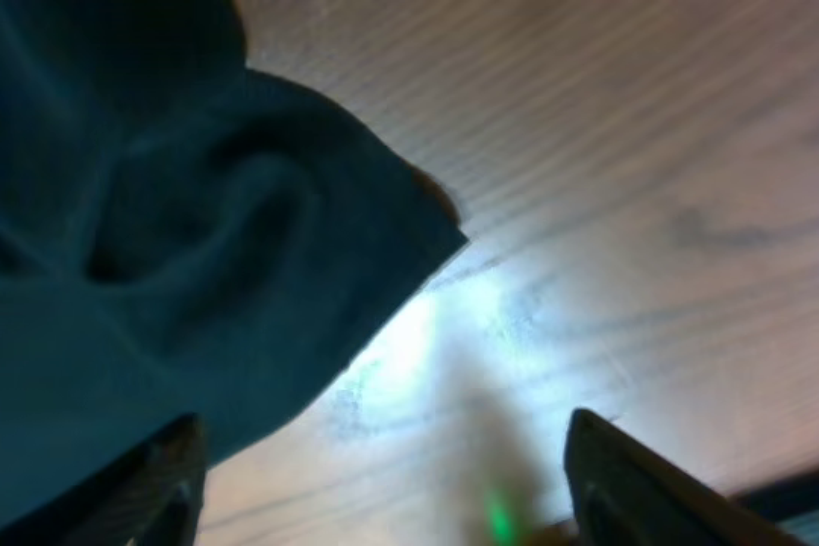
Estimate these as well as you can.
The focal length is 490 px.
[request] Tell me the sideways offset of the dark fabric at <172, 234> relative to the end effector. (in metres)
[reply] left by 0.074
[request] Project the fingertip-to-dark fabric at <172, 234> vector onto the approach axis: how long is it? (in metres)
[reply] 0.090
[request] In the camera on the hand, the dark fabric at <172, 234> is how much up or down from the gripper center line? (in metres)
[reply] up by 0.011
